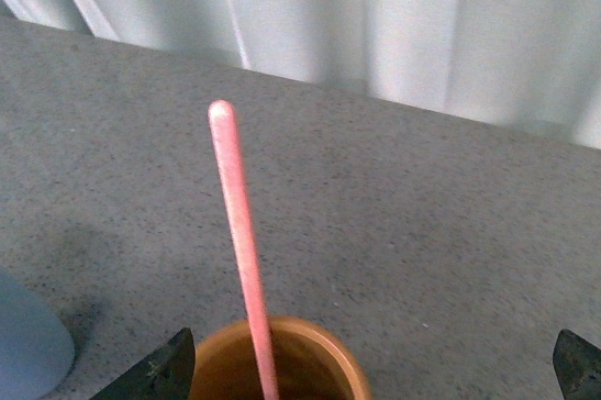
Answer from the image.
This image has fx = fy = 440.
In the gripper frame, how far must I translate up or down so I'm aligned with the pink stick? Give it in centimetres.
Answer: 4 cm up
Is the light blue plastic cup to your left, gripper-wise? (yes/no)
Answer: yes
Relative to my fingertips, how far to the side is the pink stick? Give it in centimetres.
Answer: 4 cm to the left
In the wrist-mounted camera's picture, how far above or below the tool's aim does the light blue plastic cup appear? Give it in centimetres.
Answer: 11 cm down
